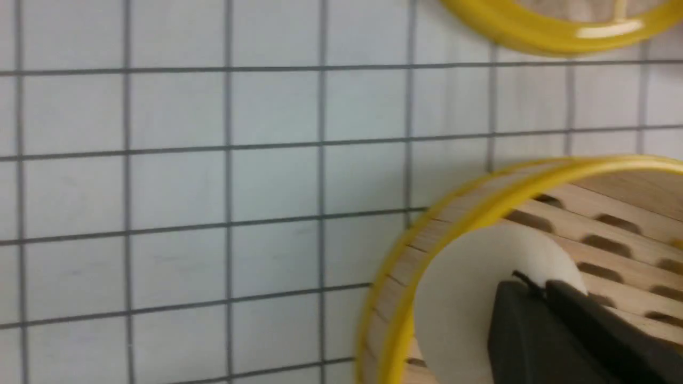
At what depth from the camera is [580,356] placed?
0.286 ft

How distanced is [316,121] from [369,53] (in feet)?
0.153

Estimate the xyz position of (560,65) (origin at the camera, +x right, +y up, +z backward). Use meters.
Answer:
(0.124, 0.076, -0.279)

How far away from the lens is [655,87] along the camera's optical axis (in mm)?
293

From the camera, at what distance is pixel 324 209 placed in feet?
0.842

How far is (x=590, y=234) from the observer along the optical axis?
0.258 m

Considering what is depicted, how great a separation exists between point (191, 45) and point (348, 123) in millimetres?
88

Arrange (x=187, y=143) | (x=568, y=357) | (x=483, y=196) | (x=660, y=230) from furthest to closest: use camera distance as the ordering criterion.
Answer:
(x=660, y=230)
(x=187, y=143)
(x=483, y=196)
(x=568, y=357)

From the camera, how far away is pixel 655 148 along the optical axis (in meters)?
0.295

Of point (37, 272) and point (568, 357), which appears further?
point (37, 272)

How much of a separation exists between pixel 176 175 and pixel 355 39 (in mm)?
117

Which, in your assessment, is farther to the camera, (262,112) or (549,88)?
(549,88)

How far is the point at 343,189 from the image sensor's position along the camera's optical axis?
0.258 meters

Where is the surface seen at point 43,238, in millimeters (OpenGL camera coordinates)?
(-144, -19, -232)

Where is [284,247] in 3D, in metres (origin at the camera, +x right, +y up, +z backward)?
(-0.031, -0.026, -0.253)

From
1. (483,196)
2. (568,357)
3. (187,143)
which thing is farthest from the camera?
(187,143)

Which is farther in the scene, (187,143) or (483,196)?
(187,143)

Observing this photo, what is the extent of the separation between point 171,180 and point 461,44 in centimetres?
17.1

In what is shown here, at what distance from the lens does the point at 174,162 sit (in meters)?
0.242

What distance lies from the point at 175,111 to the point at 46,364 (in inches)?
5.42

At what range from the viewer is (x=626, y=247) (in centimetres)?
26.2

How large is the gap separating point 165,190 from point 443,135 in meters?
0.150

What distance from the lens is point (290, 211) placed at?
25.3 centimetres
